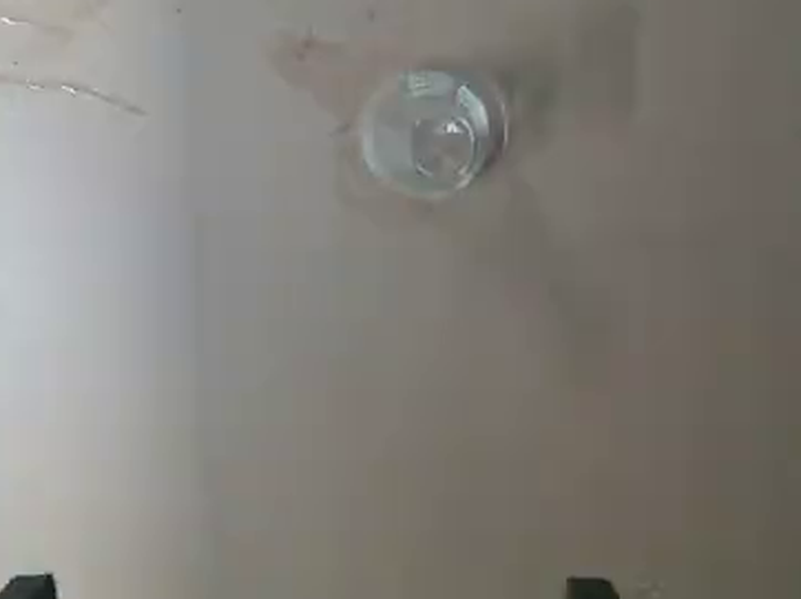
Does the width of the flask at <430, 133> exceed 0.05 m? Answer yes or no. Answer: Yes
